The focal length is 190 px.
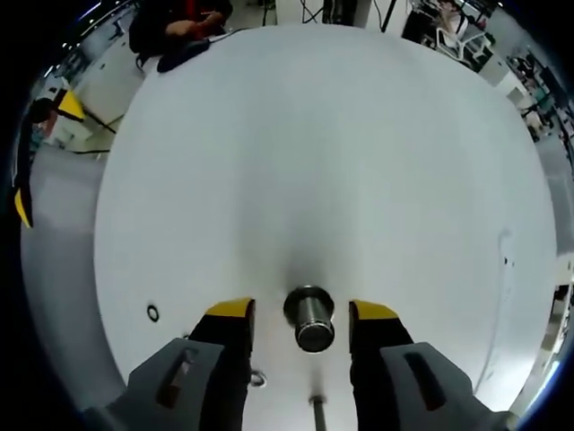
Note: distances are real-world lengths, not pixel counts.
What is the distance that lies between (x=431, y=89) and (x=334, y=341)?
1.195ft

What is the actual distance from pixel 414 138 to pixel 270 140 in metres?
0.16

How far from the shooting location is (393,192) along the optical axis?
157 millimetres

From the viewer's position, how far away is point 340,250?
0.15 metres

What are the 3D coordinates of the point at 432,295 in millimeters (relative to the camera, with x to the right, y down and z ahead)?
(134, 74, 137)

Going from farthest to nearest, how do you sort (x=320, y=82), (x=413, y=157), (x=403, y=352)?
(x=320, y=82), (x=413, y=157), (x=403, y=352)

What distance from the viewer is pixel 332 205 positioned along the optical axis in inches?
6.14

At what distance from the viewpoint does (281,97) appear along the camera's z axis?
0.18 metres

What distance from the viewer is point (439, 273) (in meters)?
0.14

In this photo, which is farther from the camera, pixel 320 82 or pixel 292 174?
pixel 320 82

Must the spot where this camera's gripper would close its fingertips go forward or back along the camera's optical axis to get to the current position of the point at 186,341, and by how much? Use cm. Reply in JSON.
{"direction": "back", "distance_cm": 6.6}

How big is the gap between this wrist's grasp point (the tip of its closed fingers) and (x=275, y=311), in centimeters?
2.8

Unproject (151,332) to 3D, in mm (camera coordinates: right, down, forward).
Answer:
(-157, 124, 137)

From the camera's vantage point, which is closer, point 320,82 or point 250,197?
point 250,197

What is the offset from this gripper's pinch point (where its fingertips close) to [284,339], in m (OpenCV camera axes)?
(-0.012, 0.039, 0.011)

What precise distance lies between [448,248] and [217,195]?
0.762 ft

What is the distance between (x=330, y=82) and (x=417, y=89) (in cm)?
13.9

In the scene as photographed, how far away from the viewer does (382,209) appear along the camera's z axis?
6.07 inches

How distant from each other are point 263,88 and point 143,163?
0.17 metres

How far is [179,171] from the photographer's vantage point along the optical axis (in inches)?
6.58

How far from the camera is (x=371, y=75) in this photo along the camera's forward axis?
18.8cm

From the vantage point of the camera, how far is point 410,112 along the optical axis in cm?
17.5

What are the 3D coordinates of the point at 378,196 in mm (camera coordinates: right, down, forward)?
(74, -21, 156)

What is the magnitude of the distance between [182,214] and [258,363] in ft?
0.51

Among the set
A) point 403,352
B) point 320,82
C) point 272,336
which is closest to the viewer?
point 403,352

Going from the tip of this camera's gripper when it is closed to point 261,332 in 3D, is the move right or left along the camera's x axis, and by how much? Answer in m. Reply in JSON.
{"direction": "left", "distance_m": 0.031}
